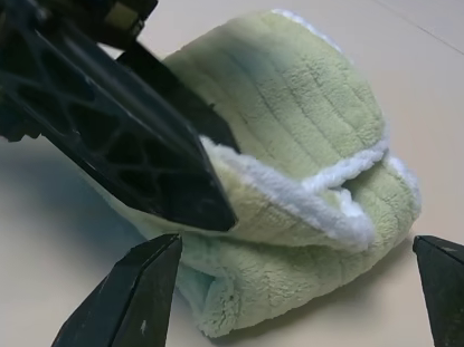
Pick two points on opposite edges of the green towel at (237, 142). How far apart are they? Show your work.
True size ≈ 12.1 cm
Endpoints: (174, 54), (340, 285)
Size in pixels = √((340 - 174)² + (285 - 54)²) = 284 px
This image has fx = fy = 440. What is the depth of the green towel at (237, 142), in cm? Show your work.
Depth = focal length × true size / size in pixels = 440 × 12.1 / 284 = 18.7 cm
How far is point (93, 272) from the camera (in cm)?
19.1
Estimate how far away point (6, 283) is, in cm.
17.9
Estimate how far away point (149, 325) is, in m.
0.10
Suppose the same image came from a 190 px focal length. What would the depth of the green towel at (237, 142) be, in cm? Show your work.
Depth = focal length × true size / size in pixels = 190 × 12.1 / 284 = 8.1 cm
